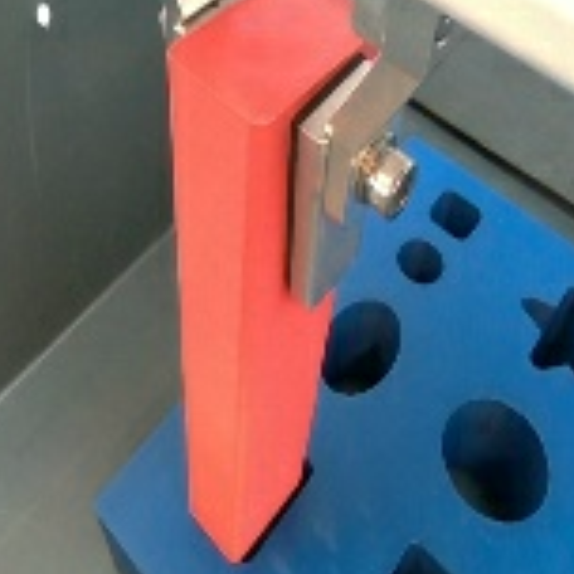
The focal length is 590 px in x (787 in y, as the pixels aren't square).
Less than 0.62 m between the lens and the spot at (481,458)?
yes
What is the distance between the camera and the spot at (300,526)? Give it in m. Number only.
0.224
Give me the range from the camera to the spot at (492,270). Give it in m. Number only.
0.294
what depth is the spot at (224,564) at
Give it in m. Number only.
0.215
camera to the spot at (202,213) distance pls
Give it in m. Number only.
0.125
